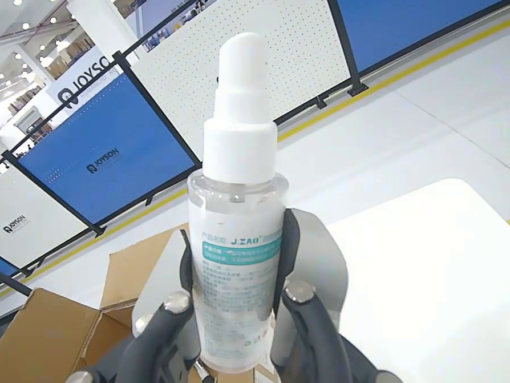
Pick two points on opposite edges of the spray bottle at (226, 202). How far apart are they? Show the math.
Actual size ≈ 3.3 cm
Edges: (189, 204), (282, 200)
Apparent size = sqrt((282 - 189)^2 + (204 - 200)^2) = 93 px
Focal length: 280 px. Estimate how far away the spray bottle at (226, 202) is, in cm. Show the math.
Distance from the camera = focal length * actual size / apparent size = 280 * 3.3 / 93 = 9.9 cm
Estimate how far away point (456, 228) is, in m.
0.435
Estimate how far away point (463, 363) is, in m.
0.324
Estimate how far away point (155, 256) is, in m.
0.498
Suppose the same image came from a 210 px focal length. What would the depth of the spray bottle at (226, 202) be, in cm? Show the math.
Distance from the camera = focal length * actual size / apparent size = 210 * 3.3 / 93 = 7.5 cm
